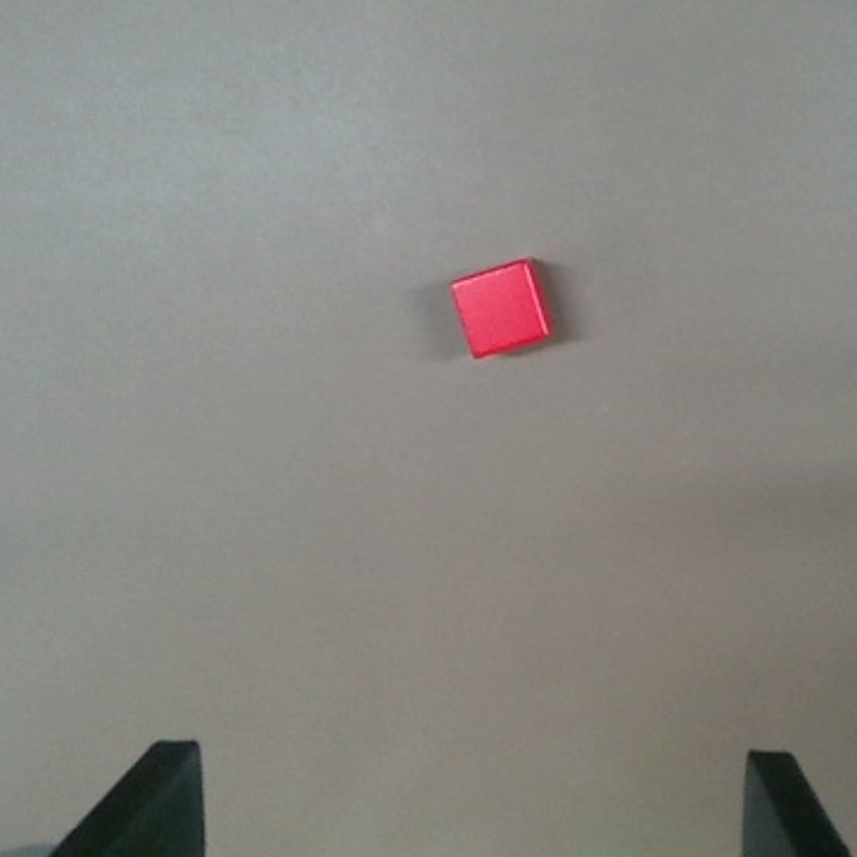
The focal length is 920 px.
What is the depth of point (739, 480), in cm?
63.2
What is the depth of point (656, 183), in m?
0.588
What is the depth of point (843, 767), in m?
0.681
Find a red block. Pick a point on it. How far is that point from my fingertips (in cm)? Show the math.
Where the fingertips would meet: at (473, 806), depth ~ 16.4 cm
Red block: at (502, 305), depth ~ 56.4 cm
Forward = object depth - fingertip depth = 56.4 - 16.4 = 40.0 cm
Right of the fingertips ~ -0.8 cm
Down from the fingertips ~ -15.6 cm
Distance = sqrt(forward**2 + right**2 + down**2) = sqrt(40.0**2 + (-0.8)**2 + (-15.6)**2) = 42.9 cm
